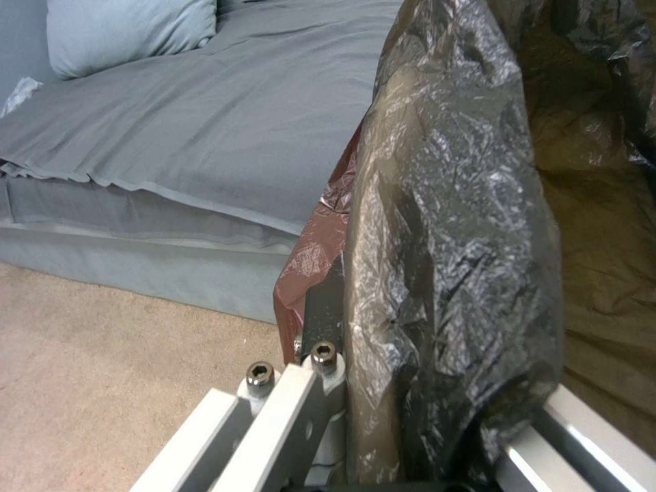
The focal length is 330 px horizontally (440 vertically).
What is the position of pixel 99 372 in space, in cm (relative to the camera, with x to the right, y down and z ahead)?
(-47.9, 19.2, 70.0)

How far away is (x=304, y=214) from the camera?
413 millimetres

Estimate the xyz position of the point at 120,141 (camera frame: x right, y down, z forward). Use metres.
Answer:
(-0.363, -0.145, 0.585)

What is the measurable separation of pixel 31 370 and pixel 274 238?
69.5 cm

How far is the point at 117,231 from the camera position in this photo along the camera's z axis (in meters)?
0.60

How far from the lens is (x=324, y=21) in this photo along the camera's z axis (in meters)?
0.70

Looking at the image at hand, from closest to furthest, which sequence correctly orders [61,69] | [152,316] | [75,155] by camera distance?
[75,155] < [152,316] < [61,69]

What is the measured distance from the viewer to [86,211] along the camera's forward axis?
0.60 metres

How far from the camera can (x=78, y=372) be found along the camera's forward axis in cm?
71.7

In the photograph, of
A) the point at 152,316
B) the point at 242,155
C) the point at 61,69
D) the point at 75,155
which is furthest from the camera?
the point at 61,69

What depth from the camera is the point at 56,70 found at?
1045 mm

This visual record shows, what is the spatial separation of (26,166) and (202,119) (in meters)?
0.38

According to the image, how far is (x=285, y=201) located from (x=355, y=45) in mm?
288

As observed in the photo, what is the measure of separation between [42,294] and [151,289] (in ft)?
1.34

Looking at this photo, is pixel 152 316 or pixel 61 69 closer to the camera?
pixel 152 316

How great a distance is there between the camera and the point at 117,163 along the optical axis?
53.7 cm

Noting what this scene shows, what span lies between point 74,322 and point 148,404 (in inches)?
13.82

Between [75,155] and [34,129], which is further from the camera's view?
[34,129]

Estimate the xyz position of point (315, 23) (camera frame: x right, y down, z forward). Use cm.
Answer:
(-2.4, -36.1, 70.3)

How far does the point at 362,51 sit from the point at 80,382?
747 mm

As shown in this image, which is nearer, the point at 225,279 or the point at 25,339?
the point at 225,279

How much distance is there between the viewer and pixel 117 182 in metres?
0.50

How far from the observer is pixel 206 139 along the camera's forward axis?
1.641 feet
